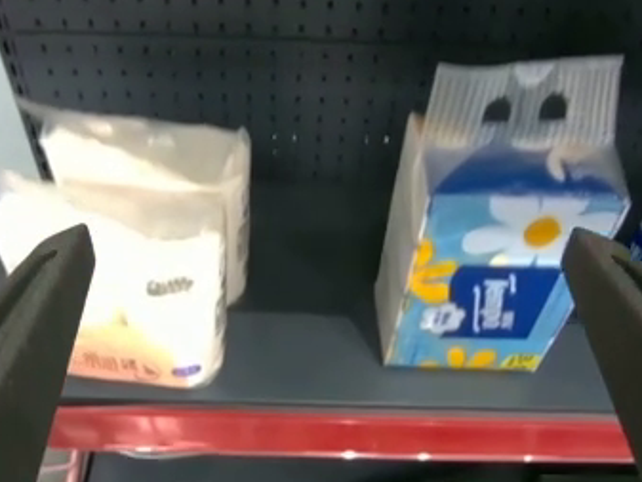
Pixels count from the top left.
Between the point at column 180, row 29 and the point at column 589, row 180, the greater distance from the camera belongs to the point at column 180, row 29.
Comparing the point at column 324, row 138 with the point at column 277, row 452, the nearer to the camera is the point at column 277, row 452.
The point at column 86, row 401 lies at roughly 0.503 m from the camera.
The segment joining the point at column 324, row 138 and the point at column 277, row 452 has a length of 0.327 m.
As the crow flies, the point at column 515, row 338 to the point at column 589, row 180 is 0.151 m.
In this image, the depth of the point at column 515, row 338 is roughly 0.524 m.
